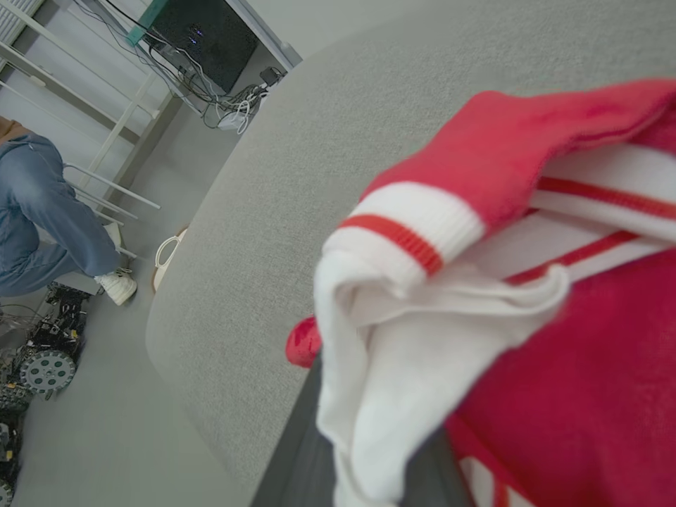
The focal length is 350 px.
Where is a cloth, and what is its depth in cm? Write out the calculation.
Location: (24, 192)
Opposite edges: (8, 141), (54, 277)
Size in the image = √((54 − 8)² + (277 − 141)²) = 144 px
Actual size ≈ 60.7 cm
Depth = focal length × actual size / size in the image = 350 × 60.7 / 144 = 147.5 cm
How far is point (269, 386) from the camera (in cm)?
24.6
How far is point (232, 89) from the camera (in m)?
1.721
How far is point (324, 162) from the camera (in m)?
0.345
